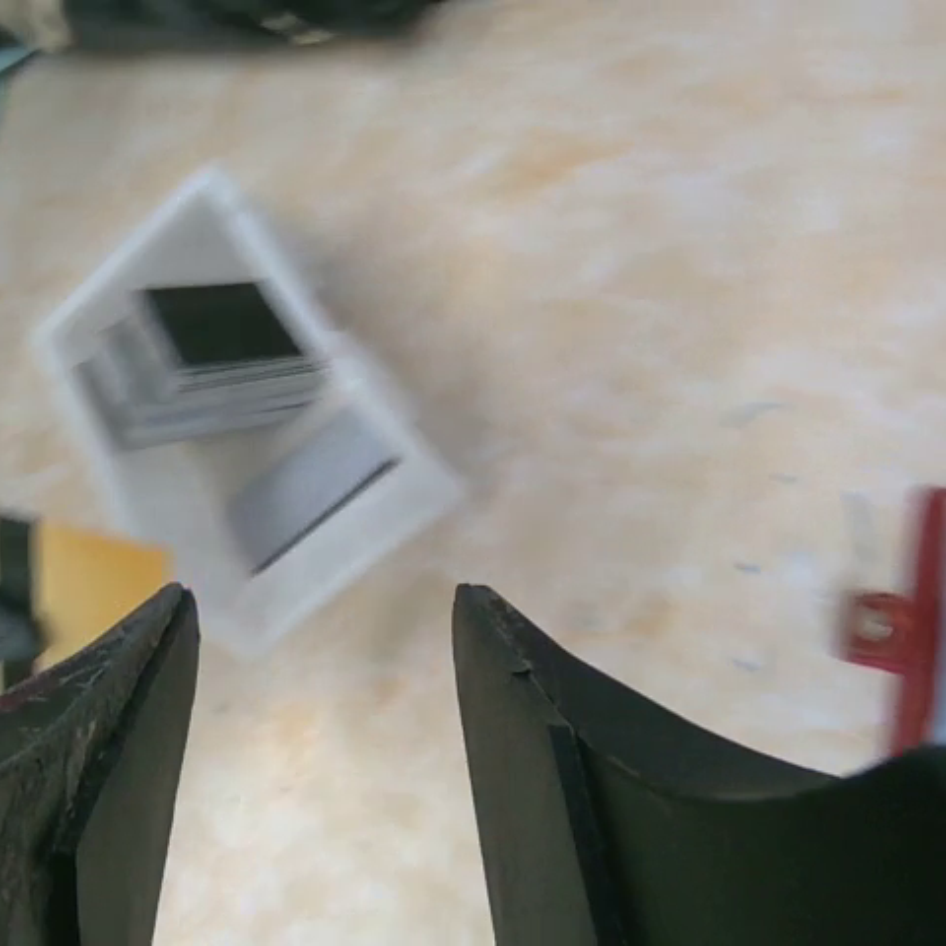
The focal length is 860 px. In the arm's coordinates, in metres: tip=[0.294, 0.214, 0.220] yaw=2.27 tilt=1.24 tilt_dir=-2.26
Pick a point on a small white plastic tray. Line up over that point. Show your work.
Small white plastic tray: at (202, 245)
Going straight down, the gripper lands at: (590, 690)
Gap right in the picture ≈ -0.146 m
Gap up in the picture ≈ 0.198 m
Picture right, in the arm's axes = (cos(yaw), sin(yaw)) = (cos(2.27), sin(2.27)) = (-0.644, 0.765)
Picture up, in the arm's axes = (-sin(yaw), cos(yaw)) = (-0.765, -0.644)
Move = gap right × picture right + gap up × picture up = -0.146 × (-0.644, 0.765) + 0.198 × (-0.765, -0.644) = (-0.057, -0.239) m
Goal = tip + move = (0.294, 0.214) + (-0.057, -0.239) = (0.237, -0.025) m
Length of the move = √((-0.057)² + (-0.239)²) = 0.246 m
Lined up before the move (within 0.02 m)? 0.246 ≥ 0.02, so no
